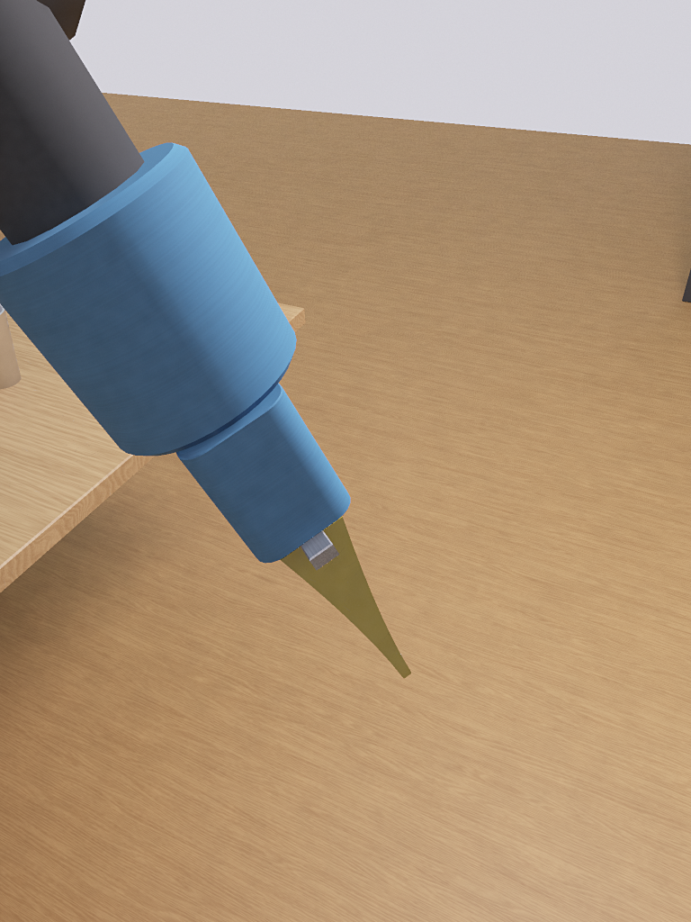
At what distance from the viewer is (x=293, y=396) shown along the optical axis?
90.38 inches

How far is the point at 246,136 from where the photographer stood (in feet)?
15.694

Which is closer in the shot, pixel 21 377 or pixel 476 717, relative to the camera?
pixel 21 377

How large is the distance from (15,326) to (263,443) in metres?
1.104

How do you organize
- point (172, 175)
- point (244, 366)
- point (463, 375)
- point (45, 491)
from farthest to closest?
point (463, 375), point (45, 491), point (244, 366), point (172, 175)

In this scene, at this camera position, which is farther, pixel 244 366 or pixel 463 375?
pixel 463 375

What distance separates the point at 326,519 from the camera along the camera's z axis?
9.96 inches

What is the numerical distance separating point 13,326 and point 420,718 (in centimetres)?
100.9

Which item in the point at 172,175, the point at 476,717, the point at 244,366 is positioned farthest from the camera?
the point at 476,717

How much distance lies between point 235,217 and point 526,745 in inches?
116.61

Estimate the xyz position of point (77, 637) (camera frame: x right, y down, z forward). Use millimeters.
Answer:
(-578, 380, 1572)

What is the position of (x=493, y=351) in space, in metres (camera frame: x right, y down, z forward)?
(0.504, -0.372, 2.479)

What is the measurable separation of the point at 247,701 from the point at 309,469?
1.293m

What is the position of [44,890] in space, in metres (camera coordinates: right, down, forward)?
(-0.484, 0.689, 1.171)

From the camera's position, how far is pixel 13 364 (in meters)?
1.029

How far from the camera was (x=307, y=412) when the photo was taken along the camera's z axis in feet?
7.290

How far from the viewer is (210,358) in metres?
0.216

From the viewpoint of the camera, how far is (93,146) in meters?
0.197

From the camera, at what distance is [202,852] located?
1.210 m

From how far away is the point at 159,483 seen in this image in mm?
1974

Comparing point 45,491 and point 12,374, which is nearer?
point 45,491

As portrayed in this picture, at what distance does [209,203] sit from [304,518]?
0.105 m

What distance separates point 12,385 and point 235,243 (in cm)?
92.8
